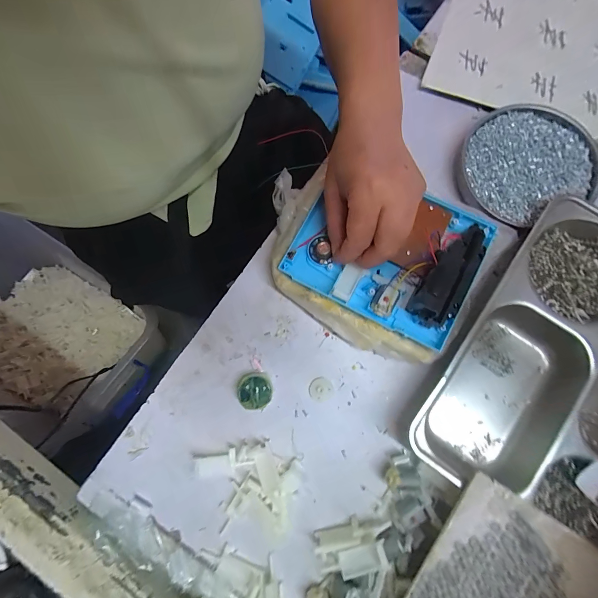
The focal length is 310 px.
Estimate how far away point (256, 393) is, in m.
0.293
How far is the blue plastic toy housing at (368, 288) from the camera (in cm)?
28.4
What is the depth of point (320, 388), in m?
0.301
